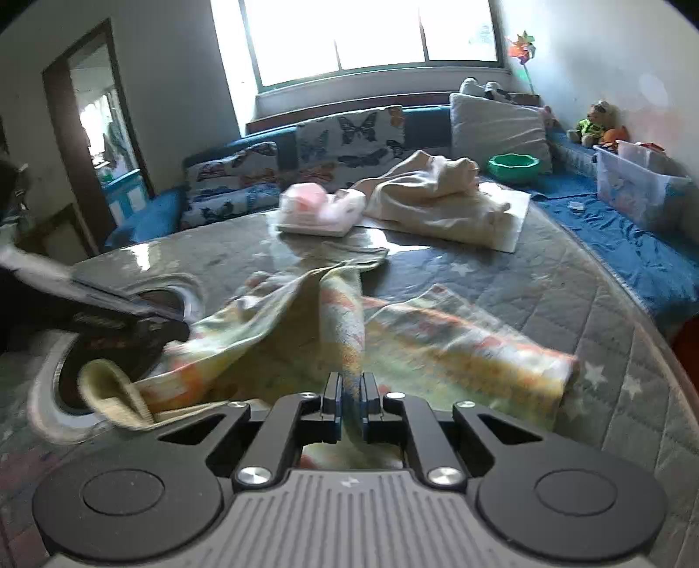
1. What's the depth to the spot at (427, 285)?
32.5 cm
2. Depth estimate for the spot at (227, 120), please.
174.1 cm
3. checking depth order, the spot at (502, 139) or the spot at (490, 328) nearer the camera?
The spot at (490, 328)
